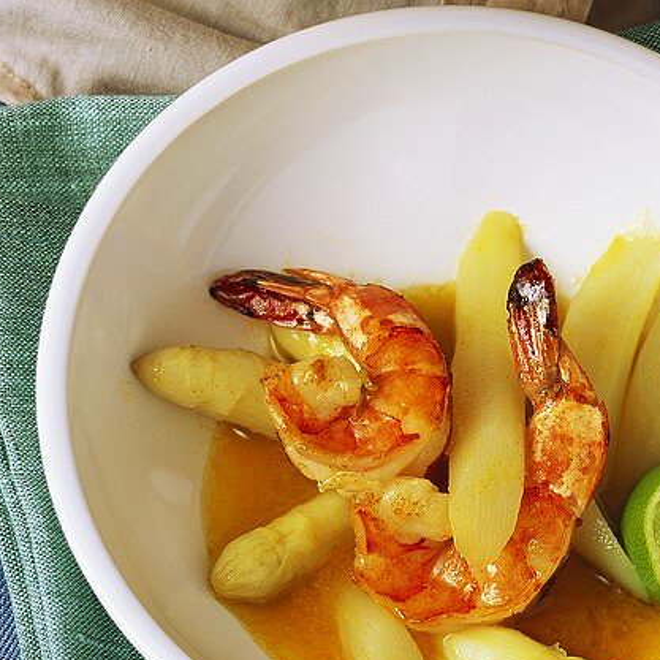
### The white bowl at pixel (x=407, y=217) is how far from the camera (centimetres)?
It's about 62.0 cm away.

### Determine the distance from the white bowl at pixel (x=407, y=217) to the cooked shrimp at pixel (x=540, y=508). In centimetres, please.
Around 9.2 cm, point to point.

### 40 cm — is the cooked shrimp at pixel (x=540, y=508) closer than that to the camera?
No

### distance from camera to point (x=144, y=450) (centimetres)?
About 59.3 cm.

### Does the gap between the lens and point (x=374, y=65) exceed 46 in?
No

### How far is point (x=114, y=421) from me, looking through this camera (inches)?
Its depth is about 23.2 in.

